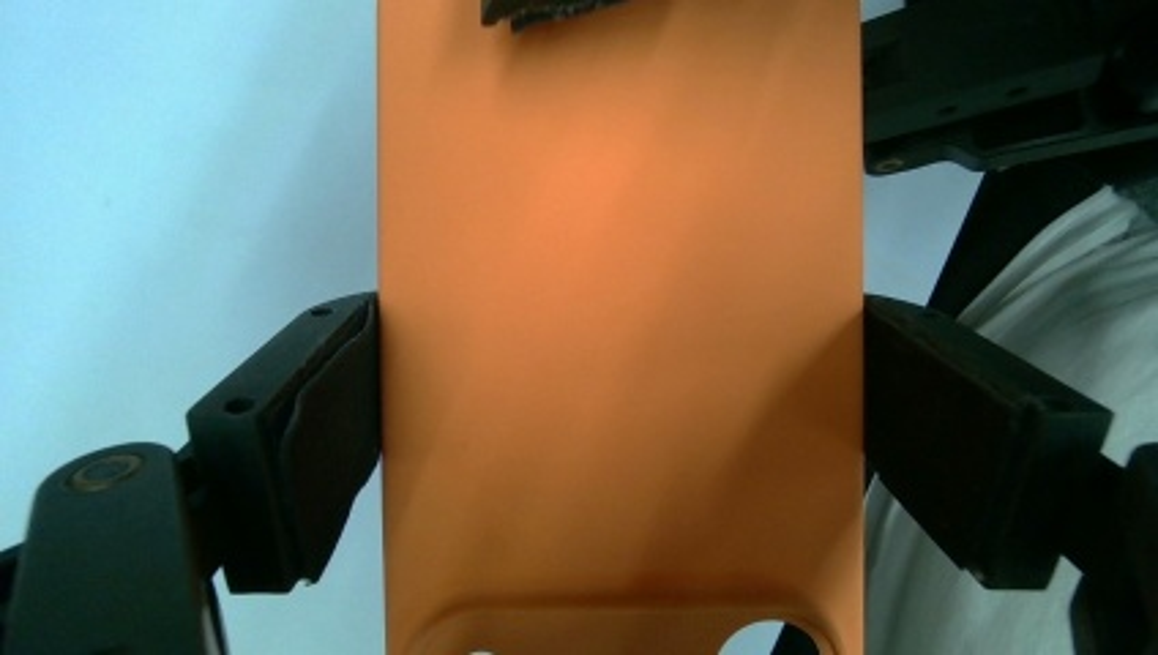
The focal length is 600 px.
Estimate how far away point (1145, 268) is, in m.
0.240
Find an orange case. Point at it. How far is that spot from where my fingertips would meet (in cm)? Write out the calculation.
Where the fingertips would meet: pixel (632, 338), depth ≈ 11.2 cm
Orange case: pixel (621, 173), depth ≈ 8.4 cm
Forward = object depth - fingertip depth = 8.4 - 11.2 = -2.8 cm
Right of the fingertips ≈ -0.4 cm
Down from the fingertips ≈ -2.4 cm
Straight-line distance = sqrt(forward^2 + right^2 + down^2) = sqrt((-2.8)^2 + (-0.4)^2 + (-2.4)^2) = 3.7 cm
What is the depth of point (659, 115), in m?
0.084
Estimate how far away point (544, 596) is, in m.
0.085
